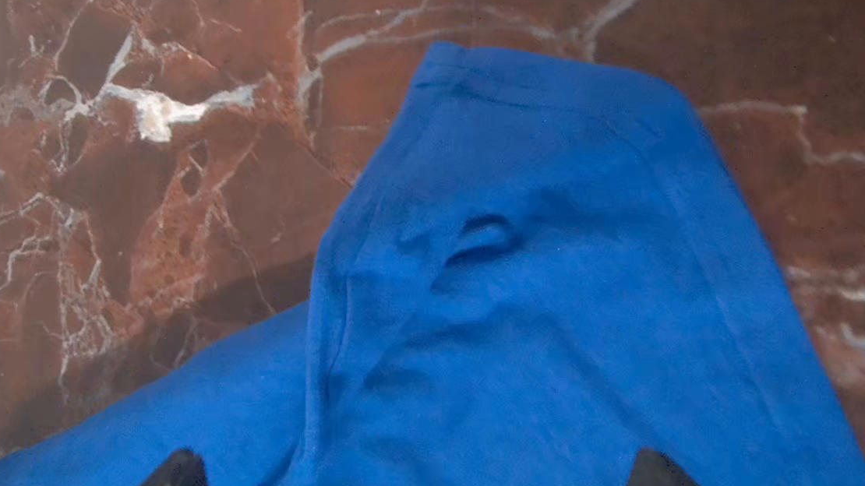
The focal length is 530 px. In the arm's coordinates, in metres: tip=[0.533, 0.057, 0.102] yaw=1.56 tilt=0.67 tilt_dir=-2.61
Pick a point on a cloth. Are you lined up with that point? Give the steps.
Cloth: pixel (546, 318)
Spot straight below the gripper: (503, 360)
Error right in the image ≈ 0.015 m
Error up in the image ≈ 0.014 m
Image right, in the arm's axes = (cos(yaw), sin(yaw)) = (cos(1.56), sin(1.56)) = (0.011, 1.000)
Image up, in the arm's axes = (-sin(yaw), cos(yaw)) = (-1.000, 0.011)
Move = error right * image right + error up * image up = 0.015 * (0.011, 1.000) + 0.014 * (-1.000, 0.011) = (-0.014, 0.015) m
Goal = tip + move = (0.533, 0.057) + (-0.014, 0.015) = (0.519, 0.072) m
Length of the move = sqrt((-0.014)^2 + 0.015^2) = 0.021 m
Lined up (within 0.02 m)? 0.021 >= 0.02, so no
